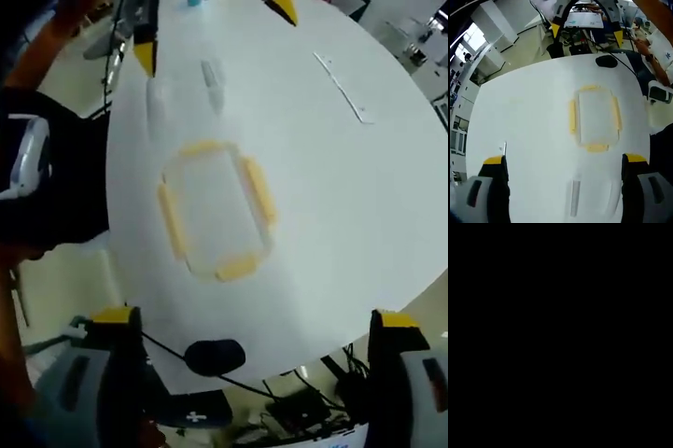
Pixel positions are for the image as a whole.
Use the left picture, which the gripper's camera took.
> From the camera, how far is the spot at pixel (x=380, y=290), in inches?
10.8 inches
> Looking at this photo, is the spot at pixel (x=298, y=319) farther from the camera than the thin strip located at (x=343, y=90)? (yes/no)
no
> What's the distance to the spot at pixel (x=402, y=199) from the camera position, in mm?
299 millimeters
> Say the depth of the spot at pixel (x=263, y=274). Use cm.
29.1 centimeters
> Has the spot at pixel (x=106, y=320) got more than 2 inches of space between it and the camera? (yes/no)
yes
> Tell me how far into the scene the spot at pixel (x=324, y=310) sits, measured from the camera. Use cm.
27.7 centimeters
